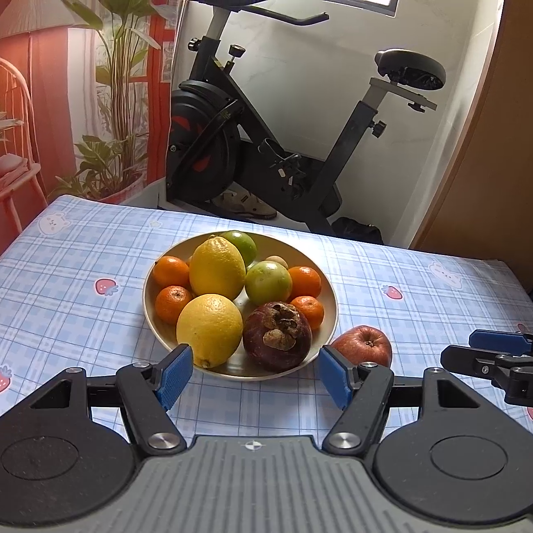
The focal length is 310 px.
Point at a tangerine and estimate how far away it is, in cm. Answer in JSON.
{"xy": [172, 298], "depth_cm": 26.7}
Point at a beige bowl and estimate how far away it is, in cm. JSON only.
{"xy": [240, 369], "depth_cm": 25.1}
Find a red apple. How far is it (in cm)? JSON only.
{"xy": [363, 343], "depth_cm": 23.7}
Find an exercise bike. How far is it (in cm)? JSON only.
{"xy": [209, 156], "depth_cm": 107.7}
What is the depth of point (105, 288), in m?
0.309
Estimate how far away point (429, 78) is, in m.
0.574
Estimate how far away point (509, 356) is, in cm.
12.8
